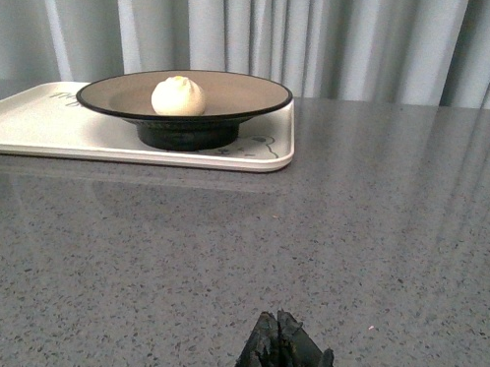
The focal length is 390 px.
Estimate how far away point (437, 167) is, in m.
0.402
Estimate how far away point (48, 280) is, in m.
0.231
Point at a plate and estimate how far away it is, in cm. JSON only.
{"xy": [237, 96], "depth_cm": 47.2}
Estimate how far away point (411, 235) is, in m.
0.286
